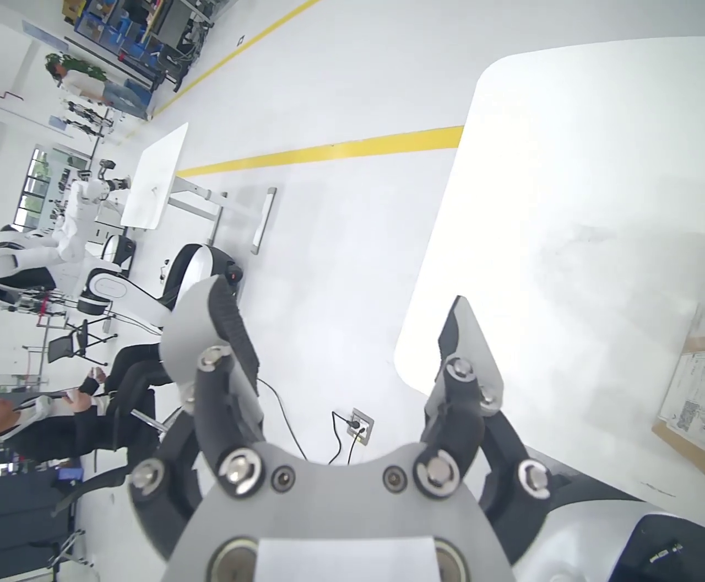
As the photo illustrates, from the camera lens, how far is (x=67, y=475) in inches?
137.68

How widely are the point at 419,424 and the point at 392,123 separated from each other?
55.14 inches

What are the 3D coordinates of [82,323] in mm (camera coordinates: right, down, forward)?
(-3811, 442, 3628)

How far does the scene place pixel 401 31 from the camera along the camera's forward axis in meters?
1.38

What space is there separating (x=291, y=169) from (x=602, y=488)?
1986 millimetres

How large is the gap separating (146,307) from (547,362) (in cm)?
197.5

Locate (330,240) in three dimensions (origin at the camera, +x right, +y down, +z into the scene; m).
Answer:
(-0.067, -0.289, 1.432)

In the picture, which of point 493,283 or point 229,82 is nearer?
point 493,283

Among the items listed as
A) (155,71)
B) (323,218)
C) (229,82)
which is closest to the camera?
(323,218)

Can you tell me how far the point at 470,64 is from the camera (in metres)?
1.12

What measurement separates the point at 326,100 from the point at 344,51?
1.157 ft

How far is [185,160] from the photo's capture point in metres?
2.96

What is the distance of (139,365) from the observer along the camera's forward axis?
1551 millimetres

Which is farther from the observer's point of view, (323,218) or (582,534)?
(323,218)

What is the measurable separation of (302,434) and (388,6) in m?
2.50

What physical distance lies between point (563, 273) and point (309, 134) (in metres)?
1.76

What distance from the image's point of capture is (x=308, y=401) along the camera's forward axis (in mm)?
1327

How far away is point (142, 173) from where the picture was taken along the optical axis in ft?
5.55

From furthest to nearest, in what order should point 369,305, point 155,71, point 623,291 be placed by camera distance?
point 155,71
point 369,305
point 623,291

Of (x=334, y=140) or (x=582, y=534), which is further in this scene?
(x=334, y=140)

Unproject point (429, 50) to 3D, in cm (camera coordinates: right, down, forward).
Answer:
(43.7, -122.6, 125.7)

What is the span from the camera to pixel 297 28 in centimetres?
203.6

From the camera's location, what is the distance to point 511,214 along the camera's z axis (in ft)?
1.27
